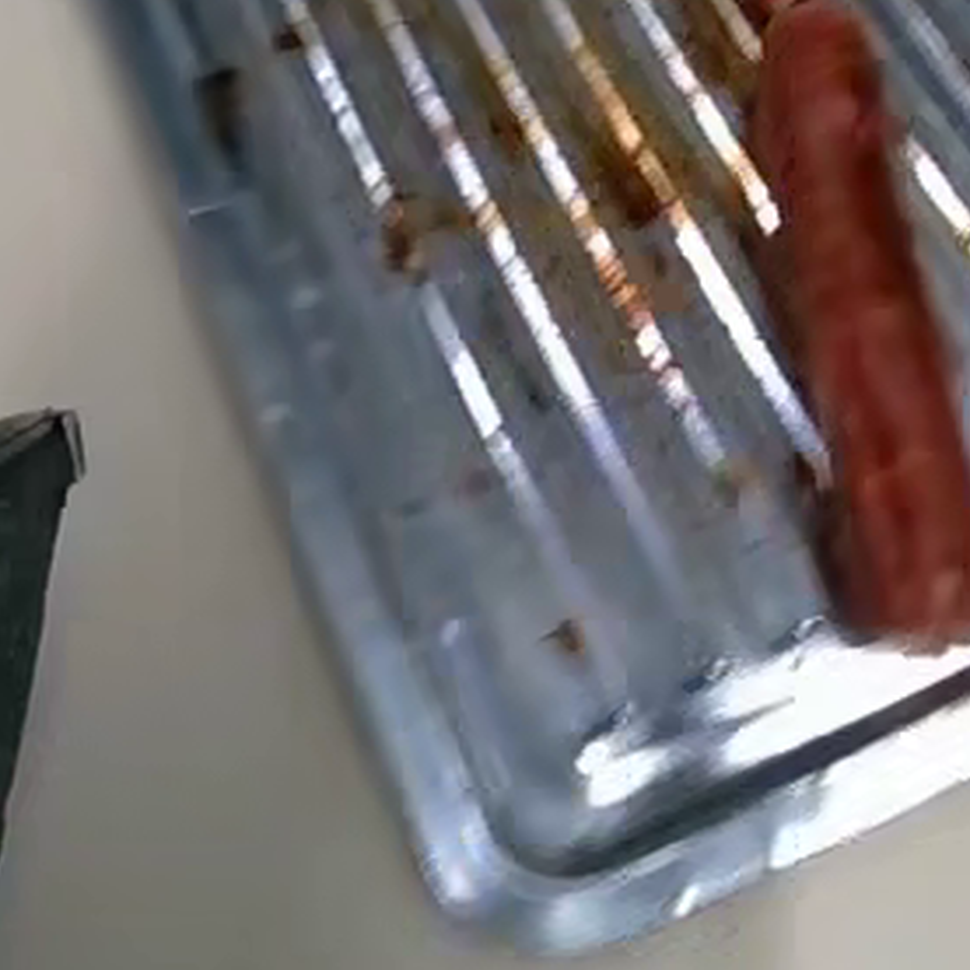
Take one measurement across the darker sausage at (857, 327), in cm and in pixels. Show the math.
Actual size: about 1.7 cm
Opposite edges: (793, 341), (930, 312)
Size in pixels = sqrt((930 - 793)^2 + (341 - 312)^2) = 140 px
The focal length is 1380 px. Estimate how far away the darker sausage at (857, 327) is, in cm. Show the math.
Depth = focal length * actual size / size in pixels = 1380 * 1.7 / 140 = 16.8 cm
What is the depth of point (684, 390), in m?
0.181
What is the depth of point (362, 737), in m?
0.169
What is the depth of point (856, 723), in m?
0.161
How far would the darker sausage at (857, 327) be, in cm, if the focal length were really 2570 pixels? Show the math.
Depth = focal length * actual size / size in pixels = 2570 * 1.7 / 140 = 31.2 cm
